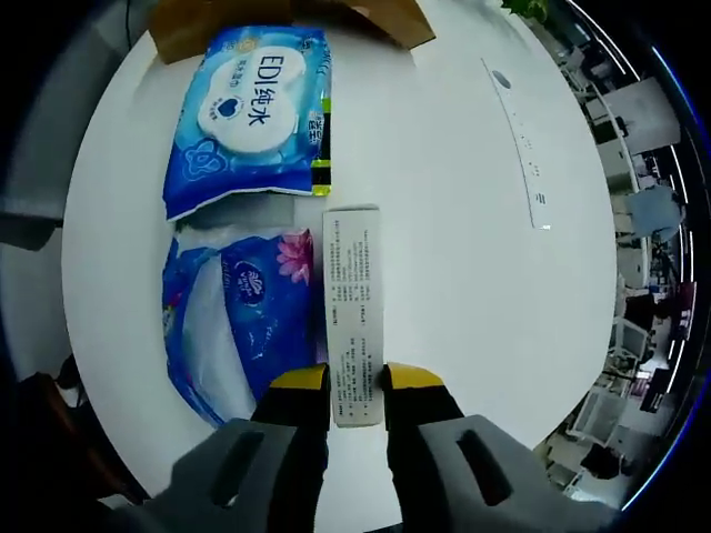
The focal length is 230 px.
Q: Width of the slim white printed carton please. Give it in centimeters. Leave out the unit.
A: 2.7
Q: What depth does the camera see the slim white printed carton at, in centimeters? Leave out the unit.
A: 11.1
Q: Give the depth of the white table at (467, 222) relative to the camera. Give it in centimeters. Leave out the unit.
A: 20.1
